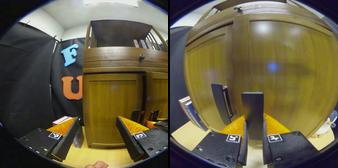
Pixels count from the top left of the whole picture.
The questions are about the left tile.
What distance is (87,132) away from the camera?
31.8 cm

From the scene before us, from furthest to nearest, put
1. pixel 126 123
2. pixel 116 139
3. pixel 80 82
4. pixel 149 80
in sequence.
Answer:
pixel 80 82
pixel 116 139
pixel 149 80
pixel 126 123

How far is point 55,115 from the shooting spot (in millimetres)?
843

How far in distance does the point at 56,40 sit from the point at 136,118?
4.366 ft

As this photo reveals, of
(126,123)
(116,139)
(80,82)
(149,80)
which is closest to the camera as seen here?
(126,123)

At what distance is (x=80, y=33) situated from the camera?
1.094 metres

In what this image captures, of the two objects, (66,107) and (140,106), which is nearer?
(140,106)

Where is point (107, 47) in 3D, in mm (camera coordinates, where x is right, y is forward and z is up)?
(101, 307, 201)

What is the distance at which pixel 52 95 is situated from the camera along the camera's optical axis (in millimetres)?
875

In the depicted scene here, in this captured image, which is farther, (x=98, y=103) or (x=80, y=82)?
(x=80, y=82)

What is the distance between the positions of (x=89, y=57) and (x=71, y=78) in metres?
0.543

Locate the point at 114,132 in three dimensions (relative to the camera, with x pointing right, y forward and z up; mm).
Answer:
(134, 276, -280)

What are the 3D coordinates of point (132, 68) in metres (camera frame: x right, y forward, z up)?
(0.200, 0.258, 0.079)

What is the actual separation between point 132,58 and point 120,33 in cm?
52.4

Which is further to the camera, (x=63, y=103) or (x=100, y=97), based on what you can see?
(x=63, y=103)

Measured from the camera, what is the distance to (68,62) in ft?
2.953

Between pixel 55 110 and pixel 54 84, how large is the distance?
0.365 m

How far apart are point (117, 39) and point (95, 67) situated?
622mm

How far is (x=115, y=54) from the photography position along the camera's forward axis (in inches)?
11.36

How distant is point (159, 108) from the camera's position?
19.0 centimetres

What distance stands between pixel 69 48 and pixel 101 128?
105.8 centimetres

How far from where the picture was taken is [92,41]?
51.7 cm

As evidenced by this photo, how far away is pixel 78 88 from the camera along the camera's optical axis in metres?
0.820
